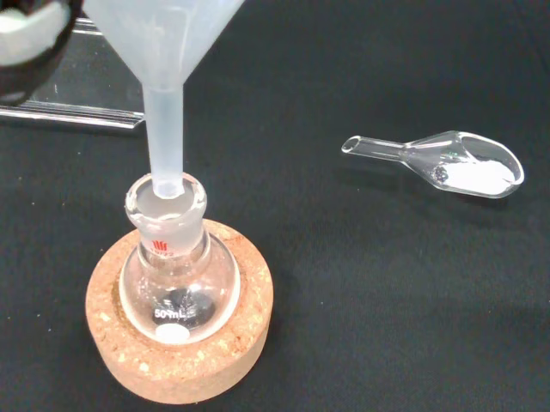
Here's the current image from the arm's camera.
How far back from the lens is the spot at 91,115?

0.326 m

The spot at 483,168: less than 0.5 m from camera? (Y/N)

Y

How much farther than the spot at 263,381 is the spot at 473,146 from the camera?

0.080 m

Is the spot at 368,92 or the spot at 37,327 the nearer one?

the spot at 37,327

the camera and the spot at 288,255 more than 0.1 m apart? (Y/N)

Y

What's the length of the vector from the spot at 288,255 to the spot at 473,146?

0.132 m

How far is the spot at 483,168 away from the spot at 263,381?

0.184 m

